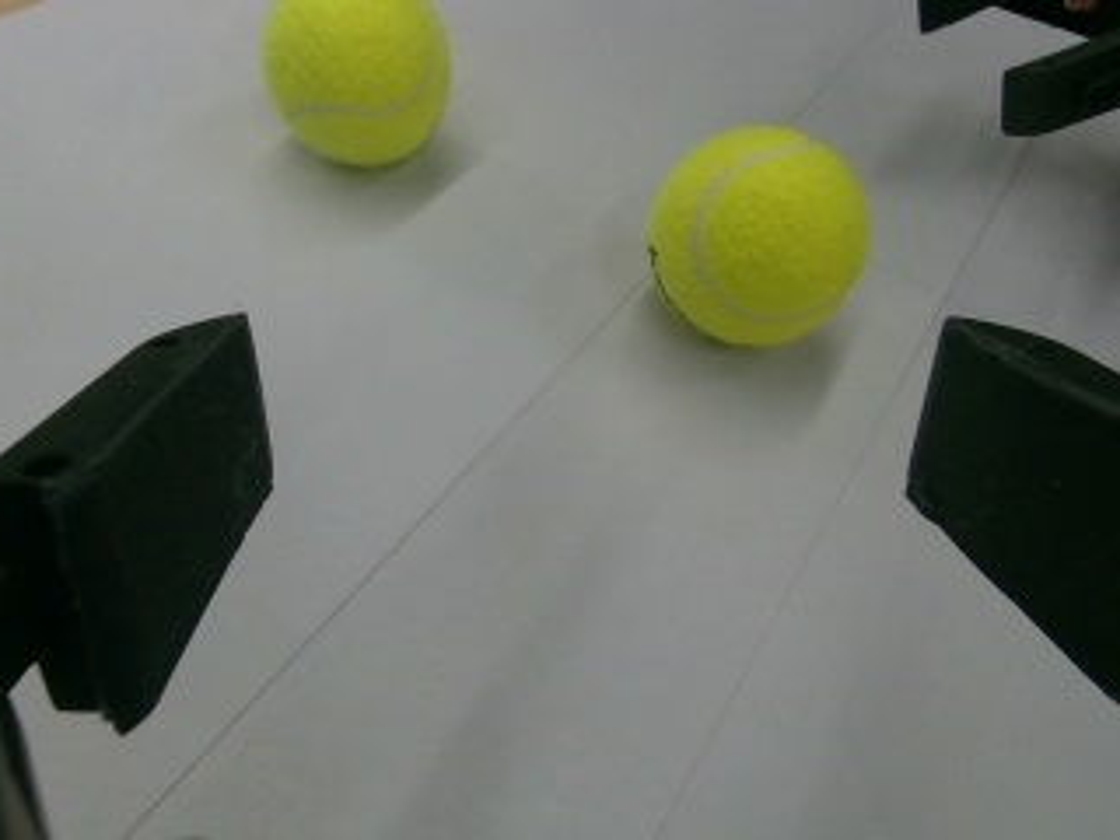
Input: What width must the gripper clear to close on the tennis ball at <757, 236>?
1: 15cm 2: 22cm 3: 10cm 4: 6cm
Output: 4: 6cm
